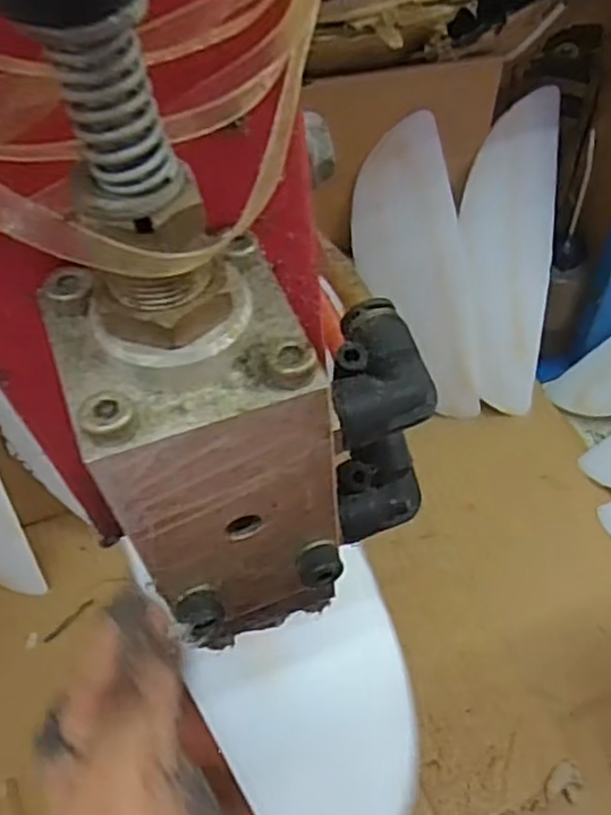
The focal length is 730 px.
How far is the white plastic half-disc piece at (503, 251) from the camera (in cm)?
50.4
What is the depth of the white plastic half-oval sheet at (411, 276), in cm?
49.3
